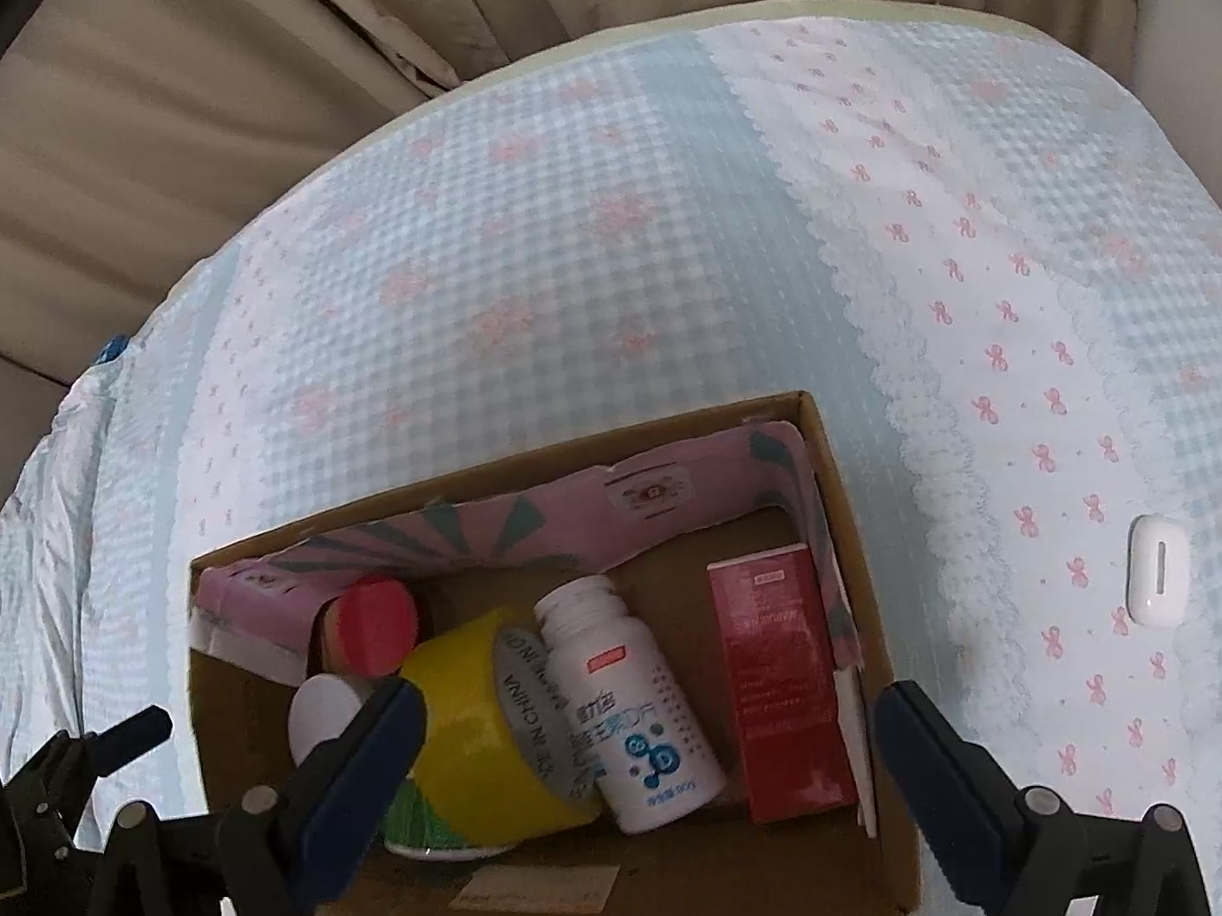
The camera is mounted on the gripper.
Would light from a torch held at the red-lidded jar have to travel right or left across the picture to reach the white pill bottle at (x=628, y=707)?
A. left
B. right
B
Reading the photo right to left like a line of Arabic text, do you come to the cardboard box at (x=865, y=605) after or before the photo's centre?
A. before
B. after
A
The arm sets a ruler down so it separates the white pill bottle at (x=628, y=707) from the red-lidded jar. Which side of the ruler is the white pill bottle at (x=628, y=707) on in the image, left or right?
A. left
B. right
B
